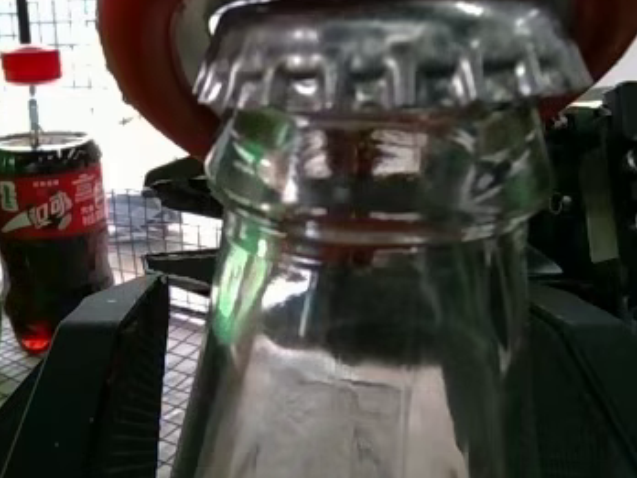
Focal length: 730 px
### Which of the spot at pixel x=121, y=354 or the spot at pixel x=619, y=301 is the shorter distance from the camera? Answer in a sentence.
In the depth comparison of the spot at pixel x=121, y=354 and the spot at pixel x=619, y=301, the closer one is the spot at pixel x=121, y=354.

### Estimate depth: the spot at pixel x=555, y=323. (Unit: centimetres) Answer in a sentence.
The spot at pixel x=555, y=323 is at a depth of 8.1 cm.

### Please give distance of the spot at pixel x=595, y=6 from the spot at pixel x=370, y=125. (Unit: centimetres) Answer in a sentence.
The distance of the spot at pixel x=595, y=6 from the spot at pixel x=370, y=125 is about 2.5 cm.

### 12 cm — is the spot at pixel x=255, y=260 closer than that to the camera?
yes

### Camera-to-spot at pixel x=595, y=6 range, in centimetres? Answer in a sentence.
Relative to the camera, the spot at pixel x=595, y=6 sits at a depth of 7.1 cm.

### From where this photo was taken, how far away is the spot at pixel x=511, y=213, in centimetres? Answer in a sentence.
The spot at pixel x=511, y=213 lies at roughly 7.2 cm from the camera.

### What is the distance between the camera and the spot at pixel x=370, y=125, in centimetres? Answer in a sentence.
The range from the camera to the spot at pixel x=370, y=125 is 6.6 cm.

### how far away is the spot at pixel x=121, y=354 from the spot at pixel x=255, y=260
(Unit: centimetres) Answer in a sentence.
The spot at pixel x=255, y=260 and the spot at pixel x=121, y=354 are 1.8 cm apart.

